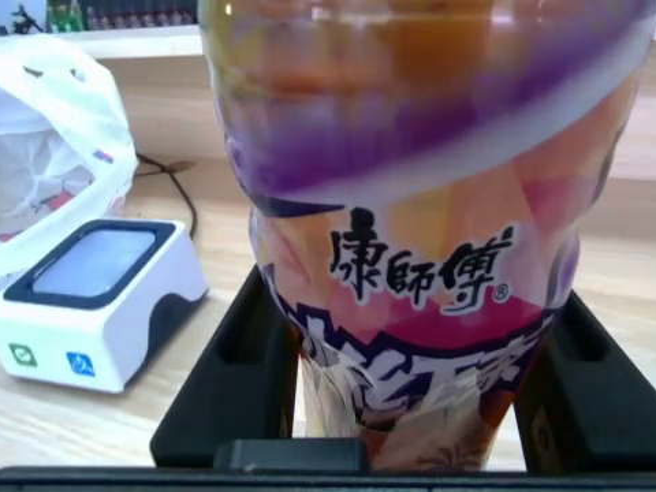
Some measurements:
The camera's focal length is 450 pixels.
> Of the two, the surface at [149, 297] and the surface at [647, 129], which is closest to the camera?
the surface at [149, 297]
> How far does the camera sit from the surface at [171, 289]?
30.0 centimeters
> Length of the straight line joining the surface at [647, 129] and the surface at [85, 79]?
51.0 centimeters
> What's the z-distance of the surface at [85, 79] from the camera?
40.6 centimeters
